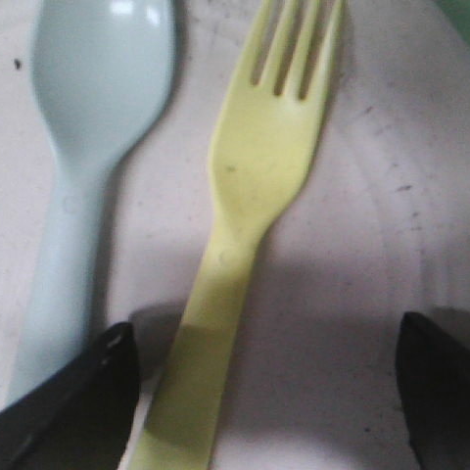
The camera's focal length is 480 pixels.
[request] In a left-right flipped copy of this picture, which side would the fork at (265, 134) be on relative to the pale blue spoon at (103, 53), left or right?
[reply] left
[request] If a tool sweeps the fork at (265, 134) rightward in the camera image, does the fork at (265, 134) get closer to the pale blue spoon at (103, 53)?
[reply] no
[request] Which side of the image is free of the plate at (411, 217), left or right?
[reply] left
